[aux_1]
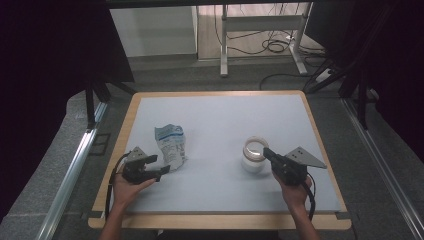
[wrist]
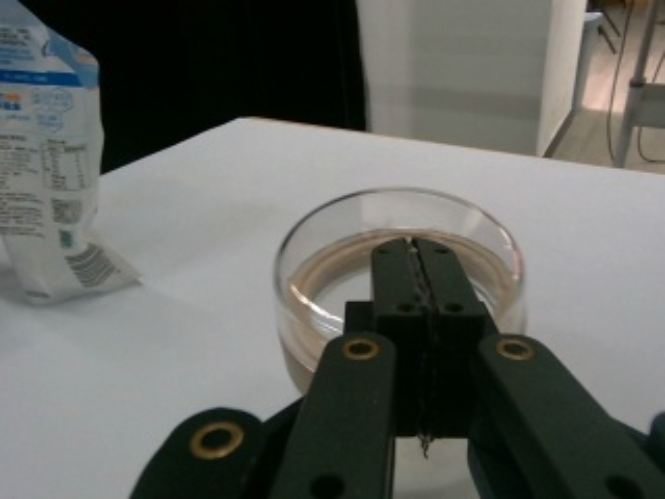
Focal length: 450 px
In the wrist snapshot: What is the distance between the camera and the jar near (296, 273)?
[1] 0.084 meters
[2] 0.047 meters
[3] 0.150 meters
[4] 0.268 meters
3

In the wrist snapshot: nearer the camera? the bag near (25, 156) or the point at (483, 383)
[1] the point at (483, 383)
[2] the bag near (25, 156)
1

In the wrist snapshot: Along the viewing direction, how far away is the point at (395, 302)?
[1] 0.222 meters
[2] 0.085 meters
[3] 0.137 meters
2

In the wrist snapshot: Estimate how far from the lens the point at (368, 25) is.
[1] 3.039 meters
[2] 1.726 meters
2

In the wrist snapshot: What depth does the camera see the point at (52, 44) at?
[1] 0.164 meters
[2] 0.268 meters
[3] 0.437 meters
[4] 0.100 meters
2

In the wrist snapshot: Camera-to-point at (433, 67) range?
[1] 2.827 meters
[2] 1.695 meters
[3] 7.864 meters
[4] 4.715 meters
2

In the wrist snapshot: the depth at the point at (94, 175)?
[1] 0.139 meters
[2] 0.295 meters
2

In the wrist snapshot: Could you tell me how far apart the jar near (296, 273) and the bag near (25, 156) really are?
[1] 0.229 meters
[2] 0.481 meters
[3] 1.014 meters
1

